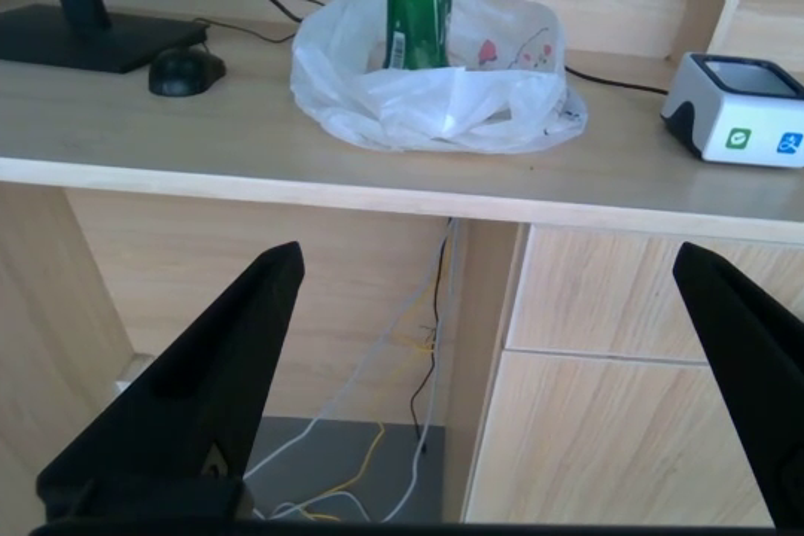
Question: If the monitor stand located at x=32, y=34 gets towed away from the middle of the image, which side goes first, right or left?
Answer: Left.

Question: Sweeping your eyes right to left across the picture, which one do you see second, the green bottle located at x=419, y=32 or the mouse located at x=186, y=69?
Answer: The mouse.

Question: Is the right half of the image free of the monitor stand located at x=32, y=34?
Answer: Yes.

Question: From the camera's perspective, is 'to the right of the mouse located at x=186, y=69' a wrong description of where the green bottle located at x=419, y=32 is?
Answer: No.

